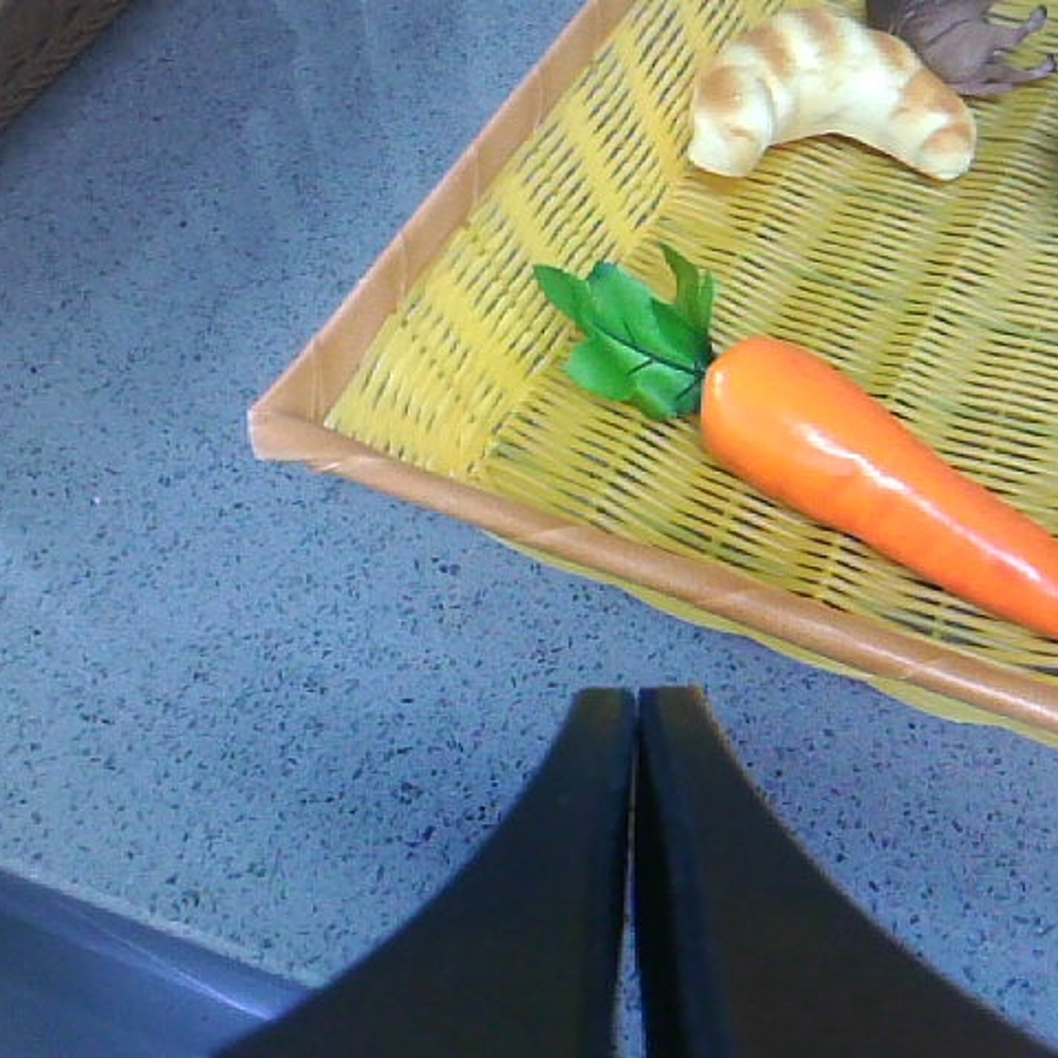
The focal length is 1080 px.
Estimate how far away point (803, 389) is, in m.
0.31
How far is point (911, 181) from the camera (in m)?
0.41
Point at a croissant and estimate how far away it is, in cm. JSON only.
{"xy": [810, 71], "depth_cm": 38.4}
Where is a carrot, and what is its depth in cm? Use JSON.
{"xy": [790, 424], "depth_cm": 30.5}
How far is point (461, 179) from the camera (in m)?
0.31
